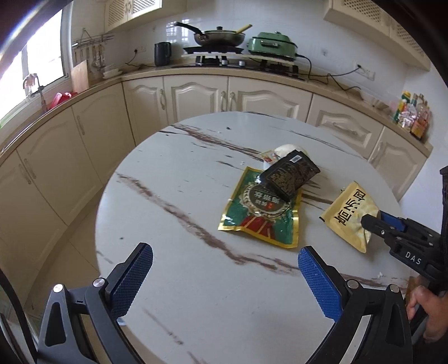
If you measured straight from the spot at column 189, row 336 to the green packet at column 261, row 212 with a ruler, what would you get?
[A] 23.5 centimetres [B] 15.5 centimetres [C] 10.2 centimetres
B
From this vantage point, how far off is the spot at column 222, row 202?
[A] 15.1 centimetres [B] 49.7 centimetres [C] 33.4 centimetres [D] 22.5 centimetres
D
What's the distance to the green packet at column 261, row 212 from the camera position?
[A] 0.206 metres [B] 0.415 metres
A
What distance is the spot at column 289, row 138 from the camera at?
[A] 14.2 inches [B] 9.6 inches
A
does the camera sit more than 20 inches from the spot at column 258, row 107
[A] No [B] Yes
B
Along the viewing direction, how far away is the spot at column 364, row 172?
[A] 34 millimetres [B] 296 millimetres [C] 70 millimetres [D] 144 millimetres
B
